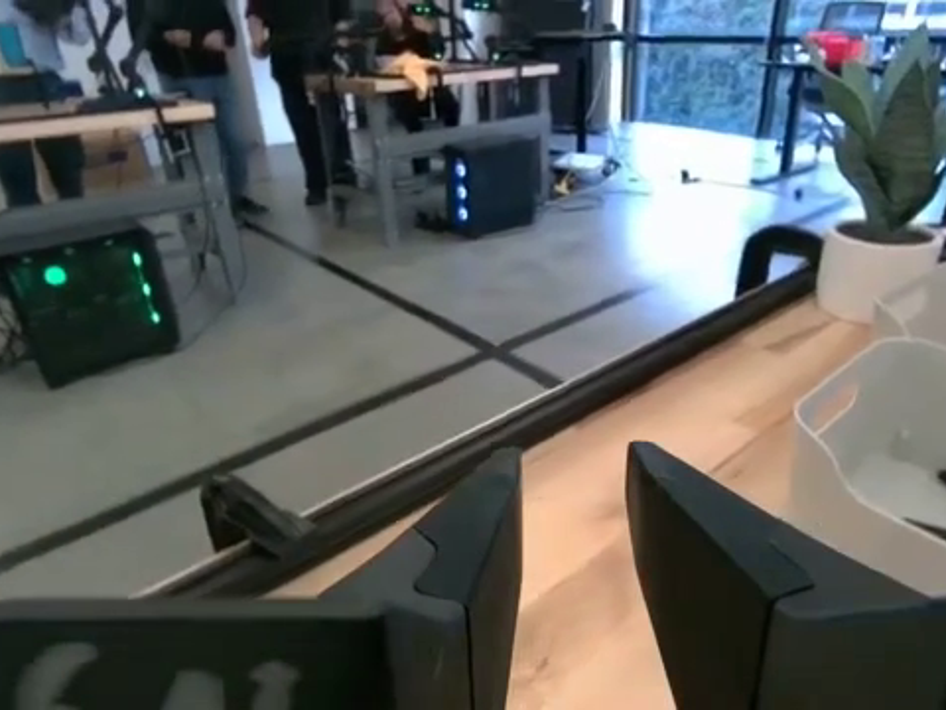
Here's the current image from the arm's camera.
jaw tip to the pen tray at x=929, y=407 distance:
339 millimetres
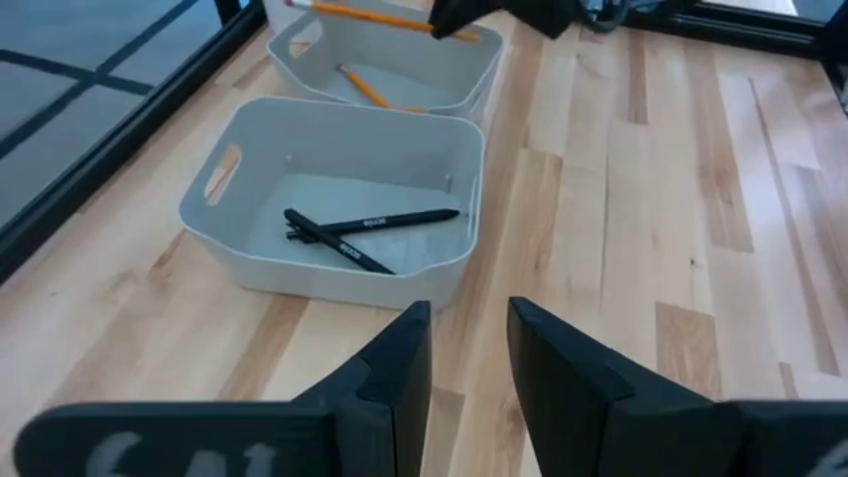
jaw tip to the pencil at x=422, y=25 distance:
376 millimetres
